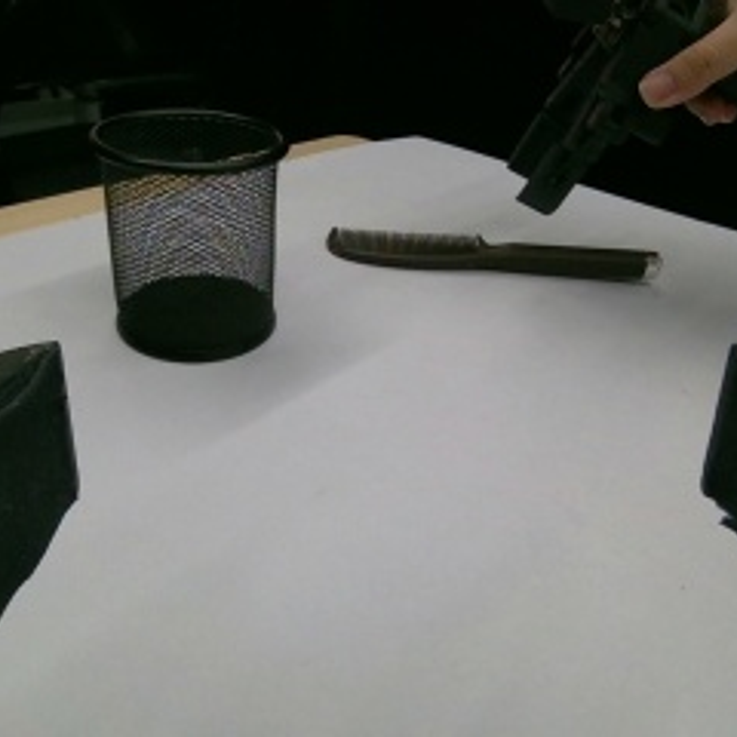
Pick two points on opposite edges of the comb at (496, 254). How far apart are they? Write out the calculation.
Physical size ≈ 21.6 cm
Endpoints: (326, 244), (657, 265)
Apparent size = √((657 - 326)² + (265 - 244)²) = 332 px
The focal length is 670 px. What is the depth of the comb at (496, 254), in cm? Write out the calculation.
Distance from the camera = focal length · physical size / apparent size = 670 · 21.6 / 332 = 43.6 cm
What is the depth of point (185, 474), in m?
0.26
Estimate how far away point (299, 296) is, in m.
0.39
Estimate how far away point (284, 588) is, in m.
0.22
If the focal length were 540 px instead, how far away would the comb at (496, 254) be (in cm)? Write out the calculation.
Distance from the camera = focal length · physical size / apparent size = 540 · 21.6 / 332 = 35.1 cm
